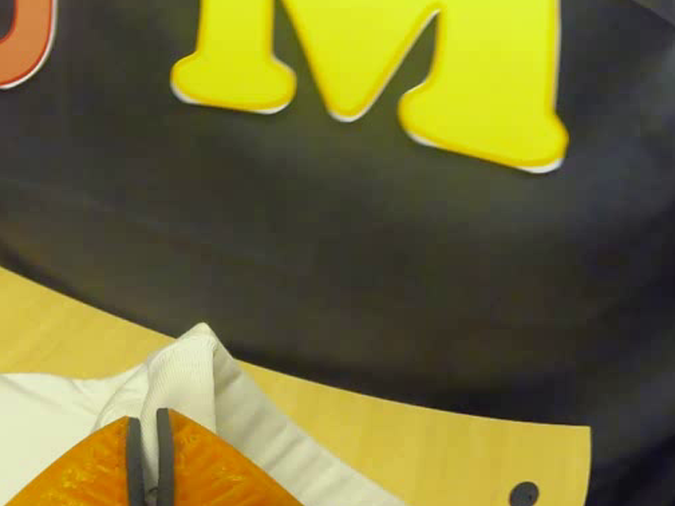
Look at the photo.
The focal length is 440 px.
Can you tell how far the point at column 477, row 443 is from the camera (millimetres)? Spell it out. Five hundred nine millimetres.
how far away is the point at column 236, row 23 from the camera in this shot
(Unit: millimetres) Spell it out. Three hundred twenty-seven millimetres.
Give the depth of the point at column 20, row 150 relative to the camera. (Unit: millimetres) Spell it out. Four hundred twenty-two millimetres.
